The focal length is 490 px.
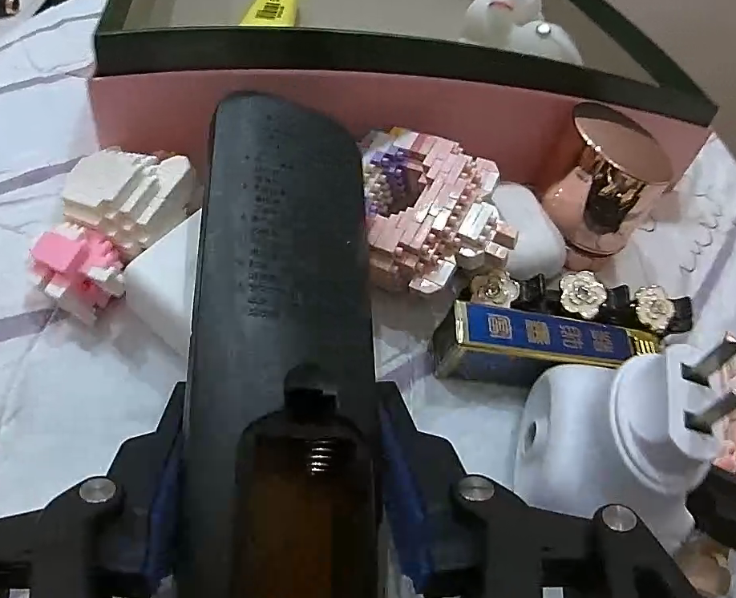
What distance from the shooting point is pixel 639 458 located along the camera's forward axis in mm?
96

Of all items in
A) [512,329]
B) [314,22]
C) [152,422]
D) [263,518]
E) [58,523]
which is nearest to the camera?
[58,523]

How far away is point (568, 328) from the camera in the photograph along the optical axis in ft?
0.47

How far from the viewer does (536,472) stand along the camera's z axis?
0.387 ft

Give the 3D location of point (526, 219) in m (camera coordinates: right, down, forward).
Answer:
(0.057, -0.027, 0.167)

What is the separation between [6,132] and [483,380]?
0.666ft

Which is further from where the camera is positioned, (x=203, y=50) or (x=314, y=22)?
(x=314, y=22)

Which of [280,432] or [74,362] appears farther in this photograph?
[74,362]

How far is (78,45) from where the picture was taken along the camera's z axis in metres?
0.20

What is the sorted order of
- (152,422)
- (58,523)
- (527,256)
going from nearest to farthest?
(58,523) → (152,422) → (527,256)

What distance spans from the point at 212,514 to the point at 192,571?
1.2 cm

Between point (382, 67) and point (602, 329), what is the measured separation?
0.11m

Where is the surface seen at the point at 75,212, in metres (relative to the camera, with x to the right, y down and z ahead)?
(-0.081, -0.024, 0.120)

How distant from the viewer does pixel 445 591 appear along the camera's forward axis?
72 millimetres

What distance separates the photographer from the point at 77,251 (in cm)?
11.4

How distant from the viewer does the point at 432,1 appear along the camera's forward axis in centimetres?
30.8

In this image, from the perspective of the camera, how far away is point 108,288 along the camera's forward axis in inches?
4.67

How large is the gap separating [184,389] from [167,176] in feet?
0.21

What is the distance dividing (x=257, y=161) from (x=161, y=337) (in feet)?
0.18

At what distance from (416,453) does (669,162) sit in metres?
0.15

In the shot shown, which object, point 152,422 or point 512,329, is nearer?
point 152,422

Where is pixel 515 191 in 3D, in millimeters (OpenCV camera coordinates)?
(56, -39, 175)

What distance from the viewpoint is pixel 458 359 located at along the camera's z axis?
137 millimetres
